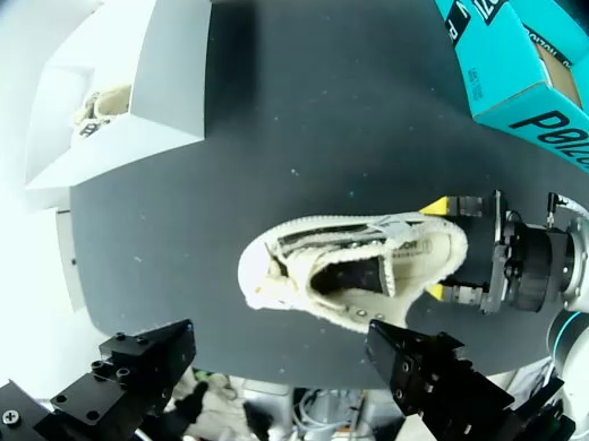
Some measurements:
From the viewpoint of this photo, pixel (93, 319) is 399 mm away.
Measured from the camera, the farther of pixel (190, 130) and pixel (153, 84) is pixel (190, 130).
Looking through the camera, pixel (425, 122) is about 253 mm away.
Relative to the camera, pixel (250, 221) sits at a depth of 301 mm.
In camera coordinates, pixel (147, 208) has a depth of 328 mm.
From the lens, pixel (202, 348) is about 338 mm away.
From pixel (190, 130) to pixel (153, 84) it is 89 mm.
